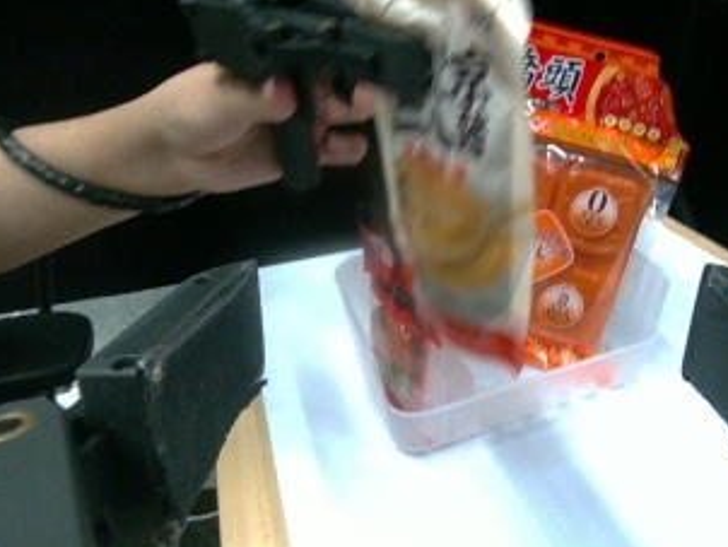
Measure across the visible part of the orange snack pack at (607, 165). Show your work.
Actual size ~ 22.3 cm
Edges: (607, 39), (607, 324)
Apparent size = 324 - 39 = 285 px
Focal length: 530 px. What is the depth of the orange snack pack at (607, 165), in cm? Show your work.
Distance from the camera = focal length * actual size / apparent size = 530 * 22.3 / 285 = 41.5 cm
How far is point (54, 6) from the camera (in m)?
1.009
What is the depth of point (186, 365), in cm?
6.3
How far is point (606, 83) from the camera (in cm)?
40.3
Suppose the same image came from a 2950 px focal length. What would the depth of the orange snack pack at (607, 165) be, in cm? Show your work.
Distance from the camera = focal length * actual size / apparent size = 2950 * 22.3 / 285 = 230.8 cm
